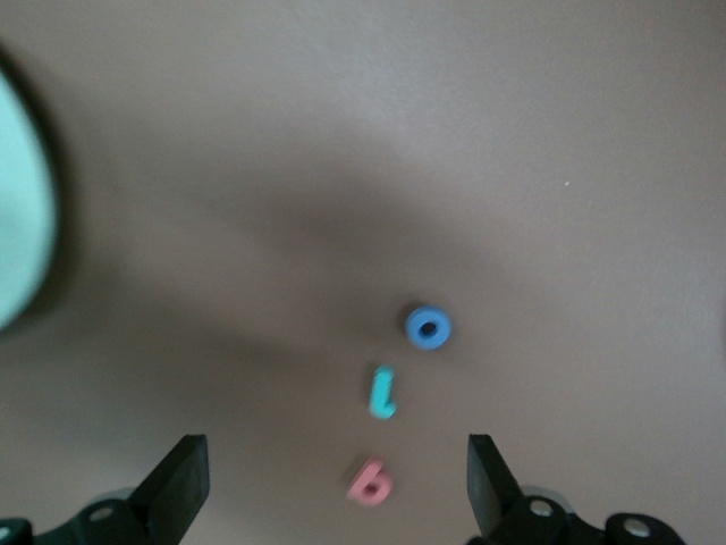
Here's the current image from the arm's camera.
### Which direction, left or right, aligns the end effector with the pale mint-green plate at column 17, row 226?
left

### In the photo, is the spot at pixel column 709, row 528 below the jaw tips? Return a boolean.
true

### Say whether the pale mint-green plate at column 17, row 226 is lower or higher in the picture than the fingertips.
higher

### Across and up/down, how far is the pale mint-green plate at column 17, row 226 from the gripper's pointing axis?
17.2cm left, 8.3cm up

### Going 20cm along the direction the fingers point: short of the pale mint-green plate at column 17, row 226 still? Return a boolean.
false

